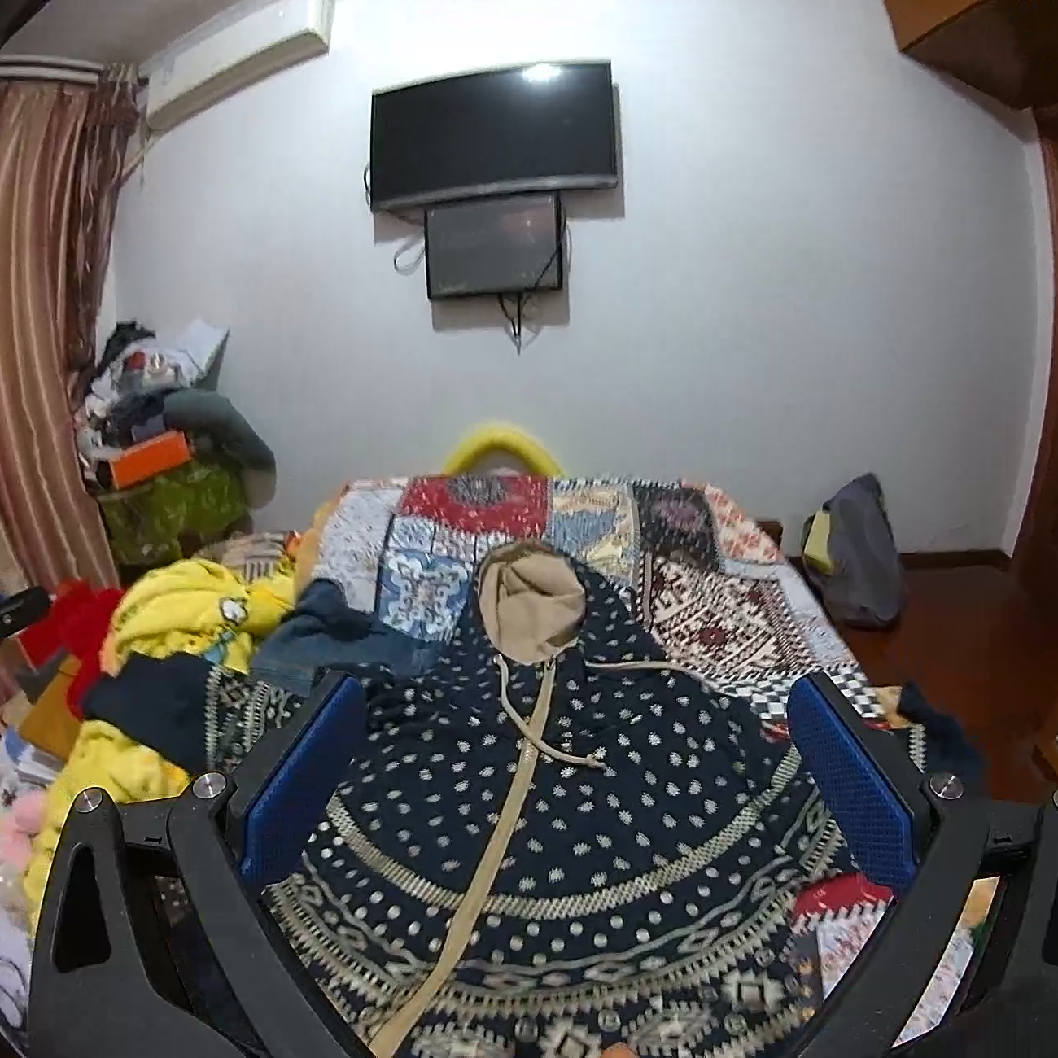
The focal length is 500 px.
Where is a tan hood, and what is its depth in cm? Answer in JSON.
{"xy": [531, 602], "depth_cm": 57.4}
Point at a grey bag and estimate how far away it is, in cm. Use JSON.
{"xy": [857, 561], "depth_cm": 135.1}
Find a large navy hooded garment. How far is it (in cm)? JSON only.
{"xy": [588, 798], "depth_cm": 34.9}
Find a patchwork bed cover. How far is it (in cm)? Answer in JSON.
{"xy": [718, 618], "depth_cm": 63.0}
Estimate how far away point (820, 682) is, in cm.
10.2
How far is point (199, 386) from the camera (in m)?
1.372
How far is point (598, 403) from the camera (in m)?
1.466
